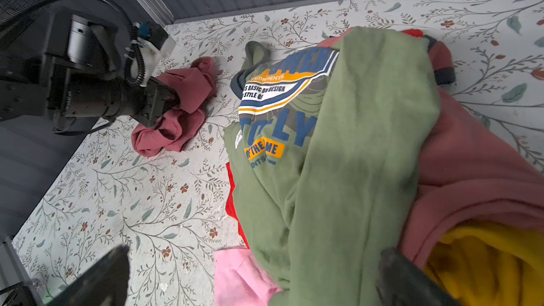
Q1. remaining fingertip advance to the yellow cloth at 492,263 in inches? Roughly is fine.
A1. Something like 2 in.

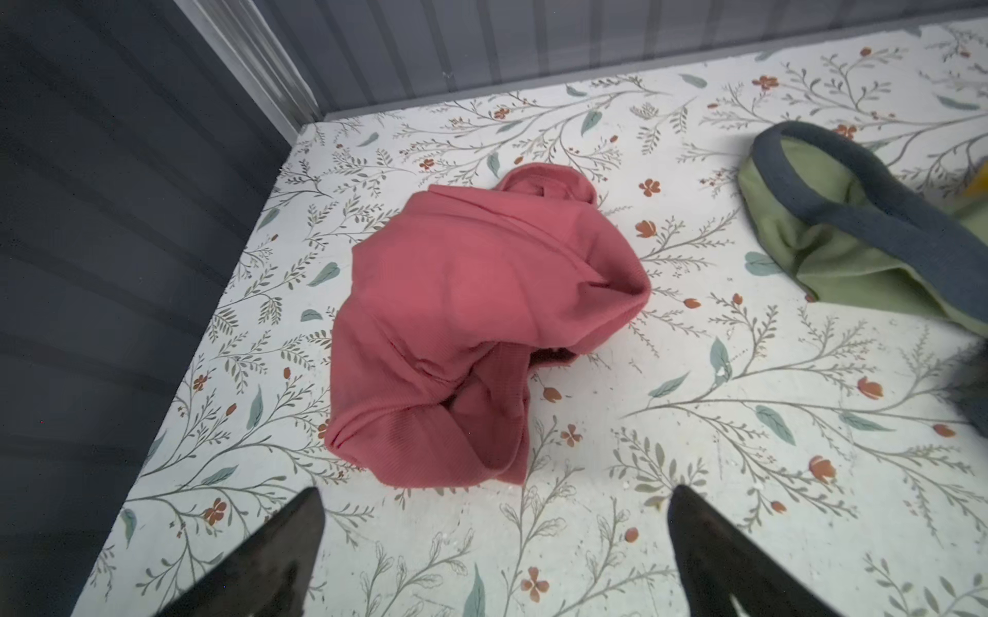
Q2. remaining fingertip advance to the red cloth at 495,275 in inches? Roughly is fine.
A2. Something like 5 in.

